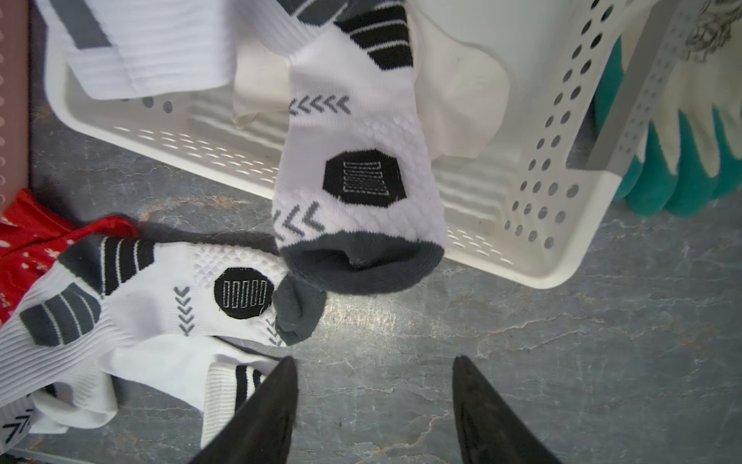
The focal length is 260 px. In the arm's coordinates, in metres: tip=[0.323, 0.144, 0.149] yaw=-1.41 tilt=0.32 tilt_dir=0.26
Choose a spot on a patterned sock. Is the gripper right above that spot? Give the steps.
Patterned sock: pixel (359, 105)
Going straight down, the gripper lands at: (379, 263)
Offset right in the picture ~ -0.012 m
Offset up in the picture ~ 0.107 m
Picture right, in the arm's axes = (cos(yaw), sin(yaw)) = (cos(-1.41), sin(-1.41)) = (0.160, -0.987)
Picture up, in the arm's axes = (-sin(yaw), cos(yaw)) = (0.987, 0.160)
Move = offset right * picture right + offset up * picture up = -0.012 * (0.160, -0.987) + 0.107 * (0.987, 0.160) = (0.104, 0.029) m
New position = tip + move = (0.323, 0.144) + (0.104, 0.029) = (0.427, 0.173) m
Length of the move = sqrt(0.104**2 + 0.029**2) = 0.108 m
Lined up (within 0.02 m)? 0.108 >= 0.02, so no
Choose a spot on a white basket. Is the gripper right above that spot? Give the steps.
White basket: pixel (526, 208)
Going straight down, the gripper lands at: (379, 263)
Offset right in the picture ~ 0.100 m
Offset up in the picture ~ 0.050 m
Picture right, in the arm's axes = (cos(yaw), sin(yaw)) = (cos(-1.41), sin(-1.41)) = (0.160, -0.987)
Picture up, in the arm's axes = (-sin(yaw), cos(yaw)) = (0.987, 0.160)
Move = offset right * picture right + offset up * picture up = 0.100 * (0.160, -0.987) + 0.050 * (0.987, 0.160) = (0.065, -0.091) m
New position = tip + move = (0.323, 0.144) + (0.065, -0.091) = (0.388, 0.053) m
Length of the move = sqrt(0.065**2 + (-0.091)**2) = 0.112 m
Lined up (within 0.02 m)? 0.112 >= 0.02, so no
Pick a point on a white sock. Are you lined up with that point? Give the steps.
White sock: pixel (140, 47)
Going straight down, the gripper lands at: (379, 263)
Offset right in the picture ~ -0.122 m
Offset up in the picture ~ 0.128 m
Picture right, in the arm's axes = (cos(yaw), sin(yaw)) = (cos(-1.41), sin(-1.41)) = (0.160, -0.987)
Picture up, in the arm's axes = (-sin(yaw), cos(yaw)) = (0.987, 0.160)
Move = offset right * picture right + offset up * picture up = -0.122 * (0.160, -0.987) + 0.128 * (0.987, 0.160) = (0.107, 0.141) m
New position = tip + move = (0.323, 0.144) + (0.107, 0.141) = (0.430, 0.285) m
Length of the move = sqrt(0.107**2 + 0.141**2) = 0.177 m
Lined up (within 0.02 m)? 0.177 >= 0.02, so no
